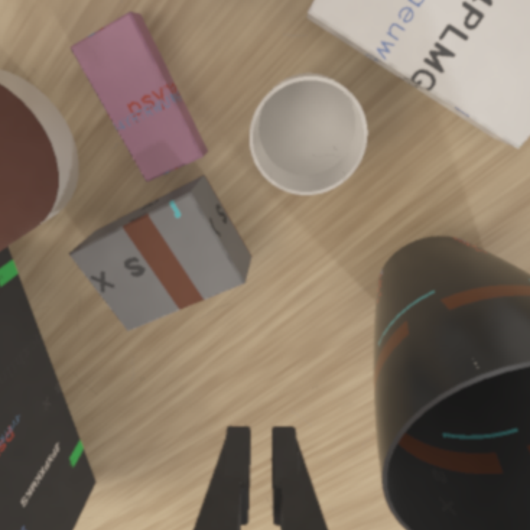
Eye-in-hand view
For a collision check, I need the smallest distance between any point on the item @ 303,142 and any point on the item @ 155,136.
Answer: around 20 mm
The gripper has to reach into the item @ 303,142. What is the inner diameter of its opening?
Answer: around 35 mm
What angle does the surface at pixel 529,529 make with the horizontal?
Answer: around 86°
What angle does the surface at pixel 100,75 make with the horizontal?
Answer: around 0°
